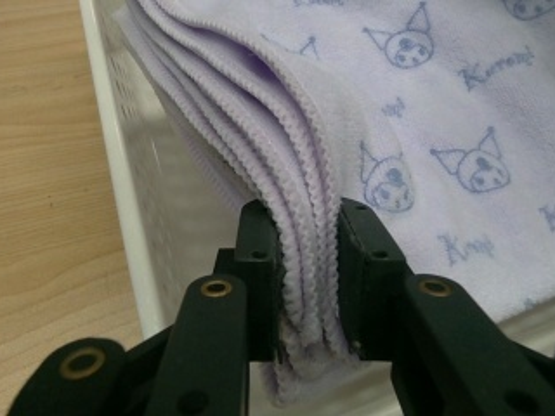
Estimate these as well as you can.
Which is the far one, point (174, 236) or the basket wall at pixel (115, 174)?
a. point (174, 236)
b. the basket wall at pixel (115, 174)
a. point (174, 236)
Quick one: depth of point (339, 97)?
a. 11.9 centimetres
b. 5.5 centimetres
a. 11.9 centimetres
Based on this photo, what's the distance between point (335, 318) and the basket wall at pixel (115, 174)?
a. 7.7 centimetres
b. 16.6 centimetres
a. 7.7 centimetres
